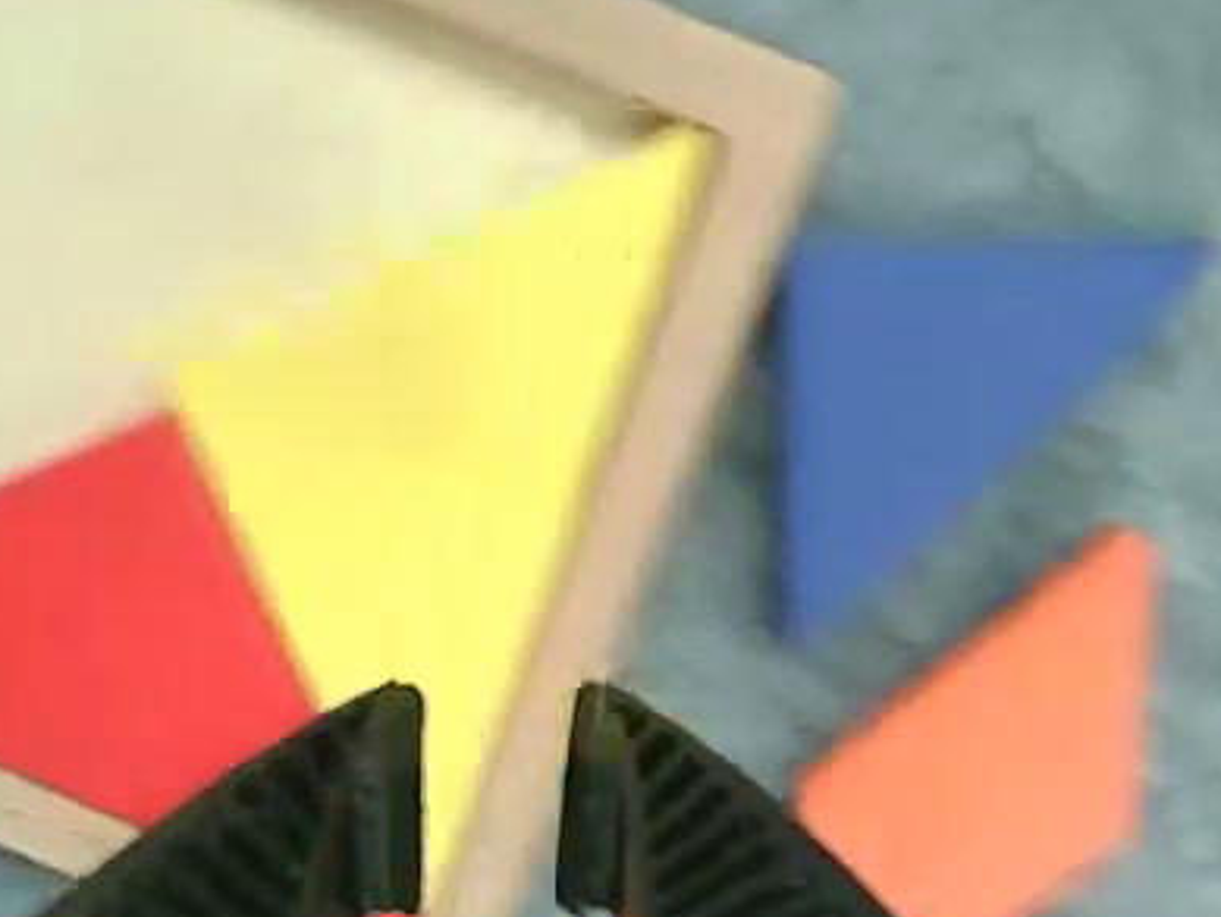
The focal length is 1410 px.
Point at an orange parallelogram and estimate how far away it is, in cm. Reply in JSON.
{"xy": [999, 745], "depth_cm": 16.0}
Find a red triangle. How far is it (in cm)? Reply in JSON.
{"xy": [26, 623], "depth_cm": 17.0}
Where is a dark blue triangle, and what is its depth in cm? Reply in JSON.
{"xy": [921, 384], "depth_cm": 15.9}
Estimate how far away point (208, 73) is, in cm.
16.8
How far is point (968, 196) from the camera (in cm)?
16.3
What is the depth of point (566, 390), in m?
0.160
